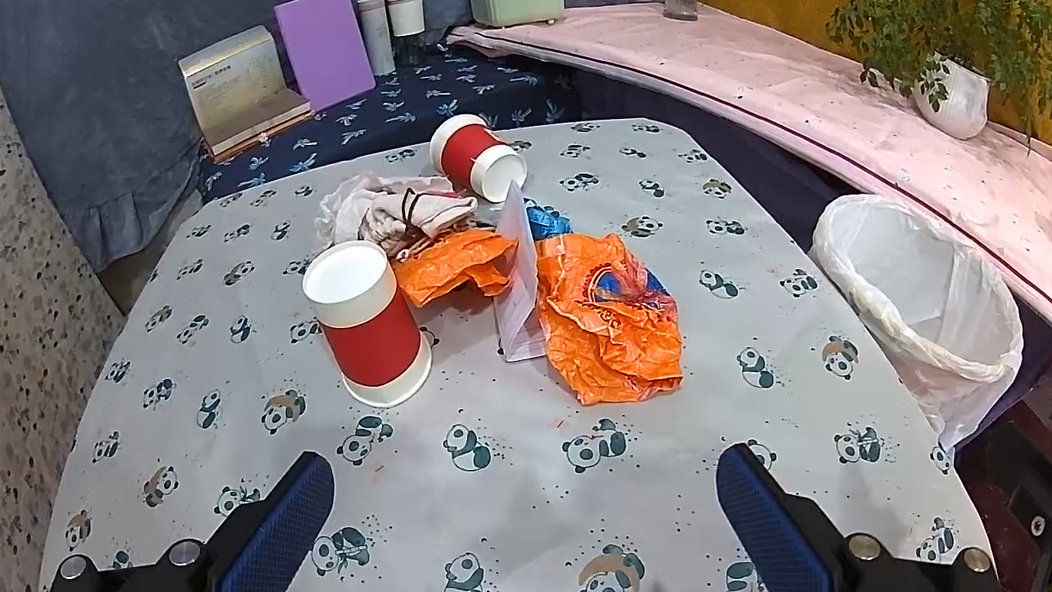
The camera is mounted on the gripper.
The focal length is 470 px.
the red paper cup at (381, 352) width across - 51 mm
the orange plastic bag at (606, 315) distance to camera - 271 mm
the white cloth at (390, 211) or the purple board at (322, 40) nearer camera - the white cloth
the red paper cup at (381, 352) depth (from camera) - 261 mm
